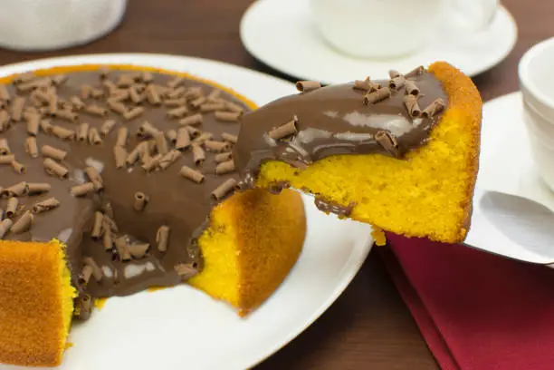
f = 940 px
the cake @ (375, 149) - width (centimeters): 7
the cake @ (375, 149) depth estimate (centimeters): 38
